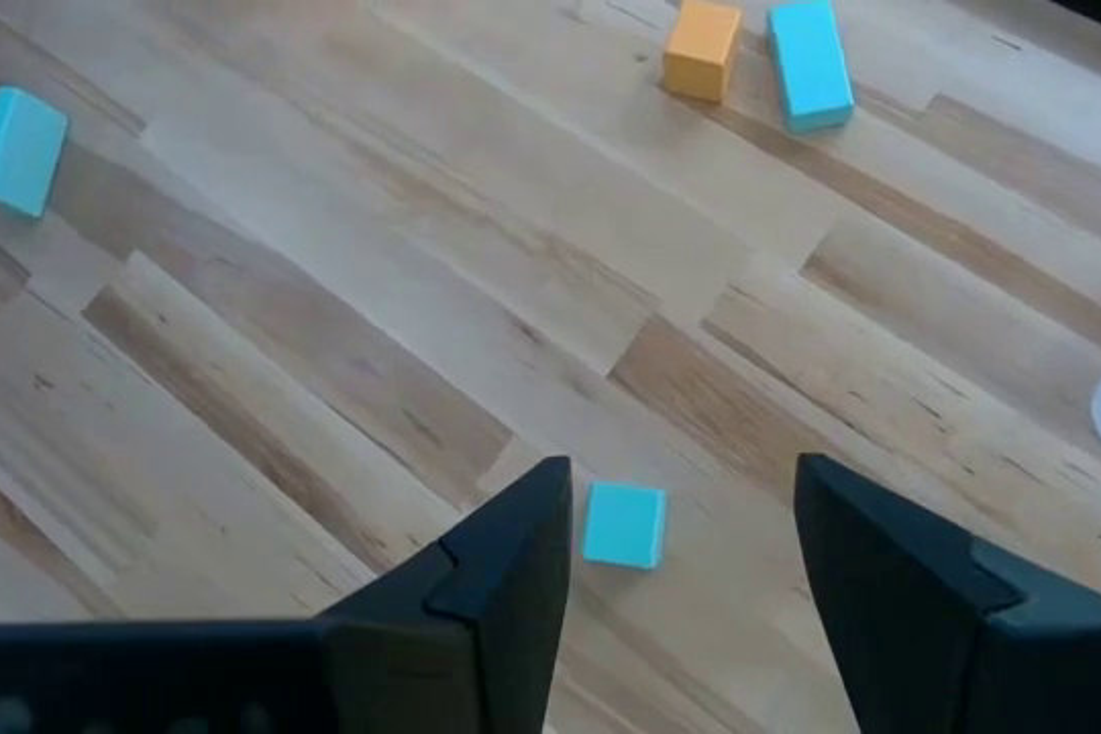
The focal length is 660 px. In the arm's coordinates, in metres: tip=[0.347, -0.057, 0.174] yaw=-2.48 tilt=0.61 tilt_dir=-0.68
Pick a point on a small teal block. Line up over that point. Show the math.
Small teal block: at (624, 525)
Spot straight below the gripper: (720, 511)
Offset right in the picture ≈ -0.036 m
Offset up in the picture ≈ -0.006 m
Picture right, in the arm's axes = (cos(yaw), sin(yaw)) = (cos(-2.48), sin(-2.48)) = (-0.789, -0.614)
Picture up, in the arm's axes = (-sin(yaw), cos(yaw)) = (0.614, -0.789)
Move = offset right · picture right + offset up · picture up = -0.036 · (-0.789, -0.614) + (-0.006) · (0.614, -0.789) = (0.025, 0.027) m
New position = tip + move = (0.347, -0.057) + (0.025, 0.027) = (0.372, -0.030) m
Distance to move = √(0.025² + 0.027²) = 0.037 m
Lined up already (within 0.02 m)? 0.037 ≥ 0.02, so no
